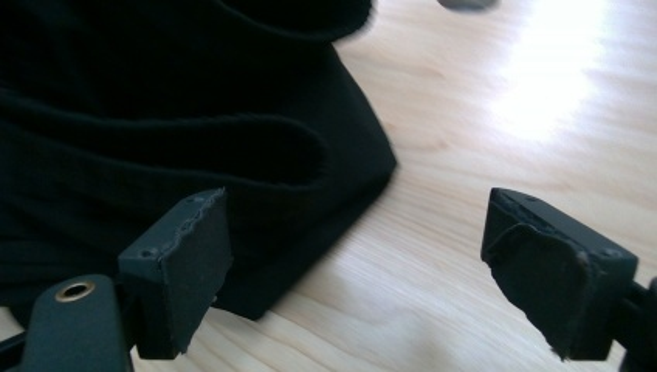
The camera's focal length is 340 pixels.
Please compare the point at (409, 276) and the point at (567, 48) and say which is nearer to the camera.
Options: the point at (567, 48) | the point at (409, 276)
the point at (409, 276)

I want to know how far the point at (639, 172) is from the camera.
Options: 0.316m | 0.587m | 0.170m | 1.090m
0.170m

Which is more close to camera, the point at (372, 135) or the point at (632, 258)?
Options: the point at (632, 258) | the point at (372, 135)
the point at (632, 258)

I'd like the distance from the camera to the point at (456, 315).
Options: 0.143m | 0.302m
0.143m

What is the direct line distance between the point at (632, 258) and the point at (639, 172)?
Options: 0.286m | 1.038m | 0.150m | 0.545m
0.150m

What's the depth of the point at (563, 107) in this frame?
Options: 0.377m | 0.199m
0.199m

